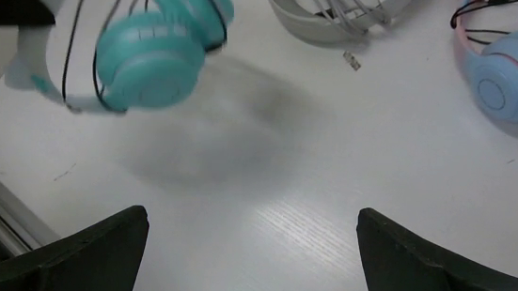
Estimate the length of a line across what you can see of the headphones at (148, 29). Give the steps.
Real span ≈ 19.1 cm
Opposite edges: (20, 29), (226, 29)
Apparent span = 226 - 20 = 206 px
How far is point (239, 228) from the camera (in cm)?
41.5
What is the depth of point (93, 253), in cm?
10.3
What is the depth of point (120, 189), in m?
0.482
